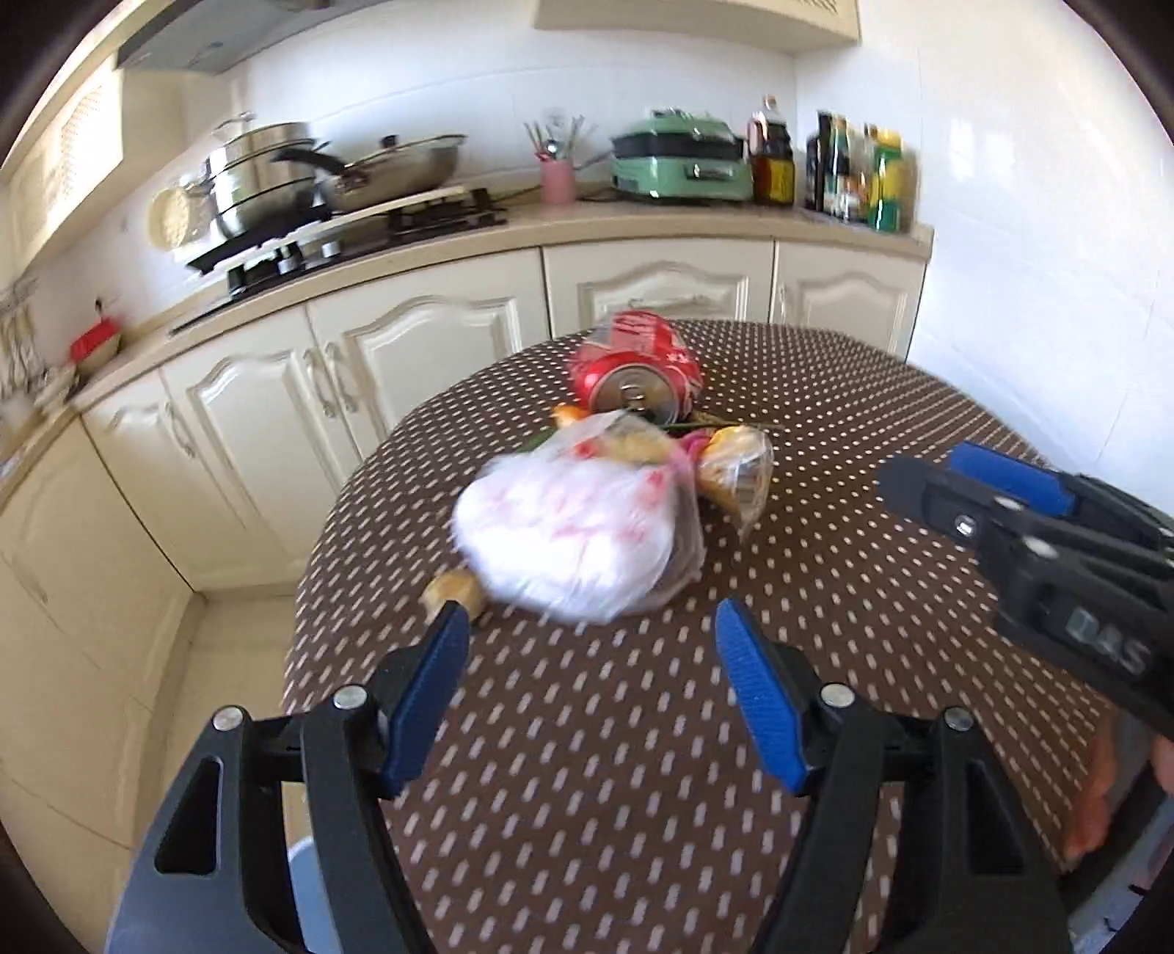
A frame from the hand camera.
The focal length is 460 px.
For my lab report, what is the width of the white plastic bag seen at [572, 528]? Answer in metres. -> 0.099
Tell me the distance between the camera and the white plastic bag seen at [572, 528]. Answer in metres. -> 0.173
